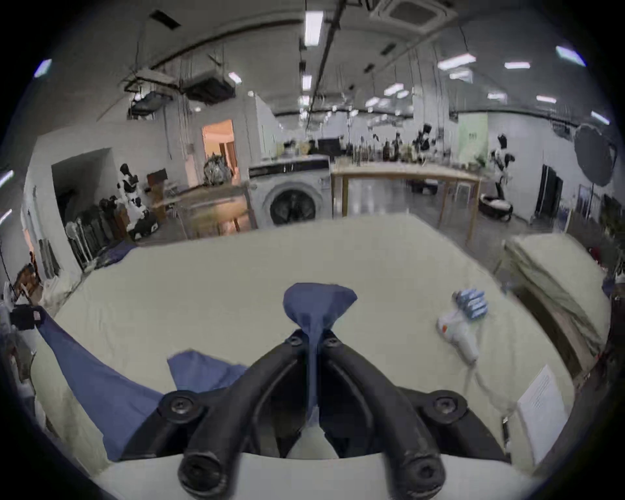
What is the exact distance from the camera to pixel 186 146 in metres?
4.408

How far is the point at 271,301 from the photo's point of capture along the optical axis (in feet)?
1.520

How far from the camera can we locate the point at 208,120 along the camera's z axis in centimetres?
453.0

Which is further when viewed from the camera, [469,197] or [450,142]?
[450,142]

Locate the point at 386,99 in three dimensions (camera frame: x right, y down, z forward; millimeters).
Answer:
(3131, -6355, 5689)

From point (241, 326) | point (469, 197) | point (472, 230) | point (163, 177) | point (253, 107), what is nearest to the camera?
point (241, 326)

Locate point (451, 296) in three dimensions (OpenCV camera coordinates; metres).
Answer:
(0.378, 0.127, 0.401)

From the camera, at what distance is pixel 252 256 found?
0.669m

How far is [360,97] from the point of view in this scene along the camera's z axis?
19.098ft

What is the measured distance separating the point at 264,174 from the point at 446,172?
175.7 centimetres

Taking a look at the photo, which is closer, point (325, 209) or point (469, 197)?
point (325, 209)

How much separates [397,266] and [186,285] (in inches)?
27.68

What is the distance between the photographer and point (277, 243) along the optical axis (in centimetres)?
73.7

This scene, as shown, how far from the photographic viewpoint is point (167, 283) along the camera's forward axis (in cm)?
54.4

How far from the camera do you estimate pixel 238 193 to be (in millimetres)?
1368

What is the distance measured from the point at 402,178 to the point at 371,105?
745.0cm

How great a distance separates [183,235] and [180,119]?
4.477 meters

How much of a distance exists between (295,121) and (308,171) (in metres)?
7.230

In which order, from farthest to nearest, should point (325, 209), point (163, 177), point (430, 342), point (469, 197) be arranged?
1. point (163, 177)
2. point (469, 197)
3. point (325, 209)
4. point (430, 342)

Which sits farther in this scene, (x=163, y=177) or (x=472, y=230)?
(x=163, y=177)

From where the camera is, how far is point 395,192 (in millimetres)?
3762

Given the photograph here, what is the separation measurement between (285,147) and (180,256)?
5631mm

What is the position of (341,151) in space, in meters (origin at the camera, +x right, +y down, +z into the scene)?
(1.244, -4.175, 7.109)
